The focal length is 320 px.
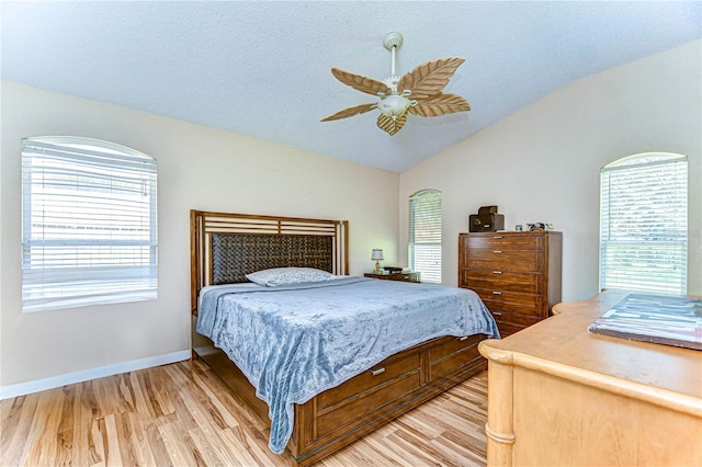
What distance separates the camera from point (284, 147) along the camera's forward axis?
4160 millimetres

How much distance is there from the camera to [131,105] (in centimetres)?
303

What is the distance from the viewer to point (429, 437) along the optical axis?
6.62ft

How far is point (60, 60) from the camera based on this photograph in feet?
7.86

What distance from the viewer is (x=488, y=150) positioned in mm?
4441

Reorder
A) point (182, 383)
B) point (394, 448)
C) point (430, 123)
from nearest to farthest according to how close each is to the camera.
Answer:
point (394, 448)
point (182, 383)
point (430, 123)

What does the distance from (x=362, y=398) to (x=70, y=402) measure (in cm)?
228

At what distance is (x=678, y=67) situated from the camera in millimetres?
3061

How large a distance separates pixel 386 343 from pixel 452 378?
989mm

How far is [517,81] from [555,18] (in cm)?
90

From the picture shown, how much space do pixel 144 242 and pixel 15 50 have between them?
1.69m

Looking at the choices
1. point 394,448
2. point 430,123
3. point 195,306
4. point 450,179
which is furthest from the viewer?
point 450,179

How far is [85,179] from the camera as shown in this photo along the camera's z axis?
9.39ft

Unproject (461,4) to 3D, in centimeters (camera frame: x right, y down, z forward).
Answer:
(82, -170, 237)

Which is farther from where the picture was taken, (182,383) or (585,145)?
(585,145)

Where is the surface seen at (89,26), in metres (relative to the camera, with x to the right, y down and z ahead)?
(-1.75, -1.39, 2.13)

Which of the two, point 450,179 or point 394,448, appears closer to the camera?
point 394,448

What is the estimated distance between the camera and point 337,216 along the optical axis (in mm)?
4734

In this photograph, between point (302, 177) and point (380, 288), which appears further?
point (302, 177)

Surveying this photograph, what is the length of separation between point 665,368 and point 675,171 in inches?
137

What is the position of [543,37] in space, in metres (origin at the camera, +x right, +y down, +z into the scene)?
(1.70, -1.73, 2.81)

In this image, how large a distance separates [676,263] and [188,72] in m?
4.80

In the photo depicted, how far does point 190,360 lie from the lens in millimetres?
3346
